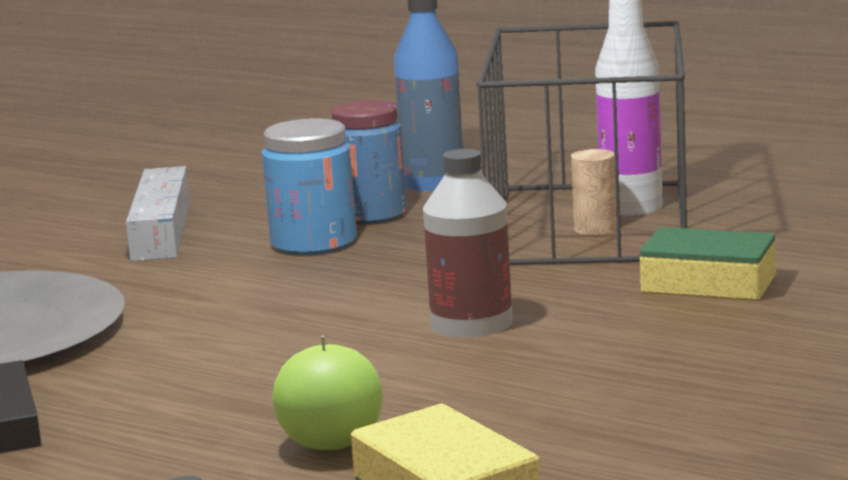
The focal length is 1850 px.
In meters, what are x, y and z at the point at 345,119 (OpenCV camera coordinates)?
(-0.075, -0.115, 1.766)

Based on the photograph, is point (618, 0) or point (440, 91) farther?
point (440, 91)

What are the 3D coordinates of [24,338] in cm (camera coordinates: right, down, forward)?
(-33.1, 8.2, 153.4)

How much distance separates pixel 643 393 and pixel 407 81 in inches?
24.02

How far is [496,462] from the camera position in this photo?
1158 millimetres

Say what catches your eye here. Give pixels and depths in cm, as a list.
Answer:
- sponge [708,263]: 152.7 cm
- cylinder [594,192]: 170.7 cm

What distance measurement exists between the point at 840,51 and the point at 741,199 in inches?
26.60

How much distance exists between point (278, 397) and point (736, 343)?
14.99 inches

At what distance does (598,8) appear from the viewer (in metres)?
2.79

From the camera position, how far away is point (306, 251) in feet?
5.60

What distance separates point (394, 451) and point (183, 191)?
72.2 centimetres

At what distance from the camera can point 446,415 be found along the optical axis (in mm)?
1234

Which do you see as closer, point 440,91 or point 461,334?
point 461,334

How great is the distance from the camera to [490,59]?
169.3 cm

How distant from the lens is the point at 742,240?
5.095 ft

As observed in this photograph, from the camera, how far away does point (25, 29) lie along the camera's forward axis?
2.92 metres

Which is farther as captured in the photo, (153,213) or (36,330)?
(153,213)

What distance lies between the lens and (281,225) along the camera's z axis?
1.71 m
